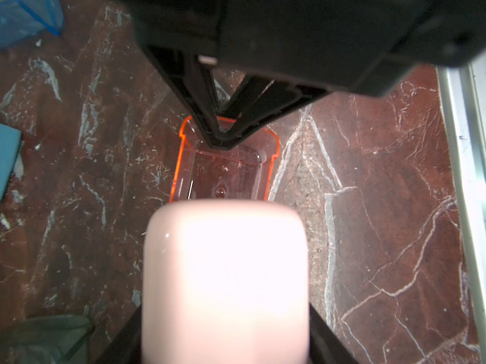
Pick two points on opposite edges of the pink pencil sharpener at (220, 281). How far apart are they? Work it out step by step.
Actual span ≈ 5.2 cm
Edges: (142, 281), (308, 281)
Span in the image = 308 - 142 = 166 px
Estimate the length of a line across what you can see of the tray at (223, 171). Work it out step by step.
Actual span ≈ 6.7 cm
Edges: (177, 160), (272, 171)
Span in the image = √((272 - 177)² + (171 - 160)²) = 96 px
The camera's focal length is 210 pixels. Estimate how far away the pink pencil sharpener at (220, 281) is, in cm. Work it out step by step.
Distance from the camera = focal length · actual span / span in the image = 210 · 5.2 / 166 = 6.6 cm
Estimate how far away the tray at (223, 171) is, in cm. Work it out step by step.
Distance from the camera = focal length · actual span / span in the image = 210 · 6.7 / 96 = 14.7 cm
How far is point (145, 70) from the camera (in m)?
0.154
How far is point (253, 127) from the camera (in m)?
0.106
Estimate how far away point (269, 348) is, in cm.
6.0
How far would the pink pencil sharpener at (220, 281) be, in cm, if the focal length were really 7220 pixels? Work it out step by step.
Distance from the camera = focal length · actual span / span in the image = 7220 · 5.2 / 166 = 226.2 cm
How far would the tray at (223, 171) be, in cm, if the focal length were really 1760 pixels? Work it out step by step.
Distance from the camera = focal length · actual span / span in the image = 1760 · 6.7 / 96 = 122.8 cm
